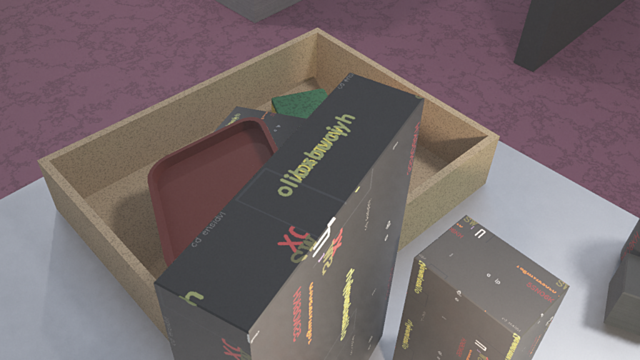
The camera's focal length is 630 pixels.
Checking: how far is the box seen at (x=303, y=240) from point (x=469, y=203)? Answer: Just about 45.4 centimetres.
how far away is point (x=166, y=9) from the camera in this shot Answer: About 252.3 centimetres from the camera.
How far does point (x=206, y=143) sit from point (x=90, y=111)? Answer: Looks like 153.1 centimetres.
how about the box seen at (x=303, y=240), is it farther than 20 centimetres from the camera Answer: yes
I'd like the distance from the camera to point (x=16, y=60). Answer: 224.9 centimetres, roughly.
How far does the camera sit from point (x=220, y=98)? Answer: Around 78.4 centimetres.
